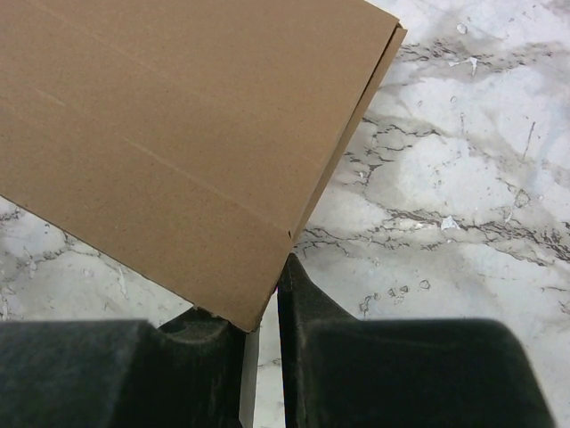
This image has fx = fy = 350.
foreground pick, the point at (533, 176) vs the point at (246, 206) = The point at (246, 206).
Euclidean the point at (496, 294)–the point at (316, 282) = 10.3cm.
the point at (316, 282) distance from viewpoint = 20.2cm.
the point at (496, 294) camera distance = 19.8cm.
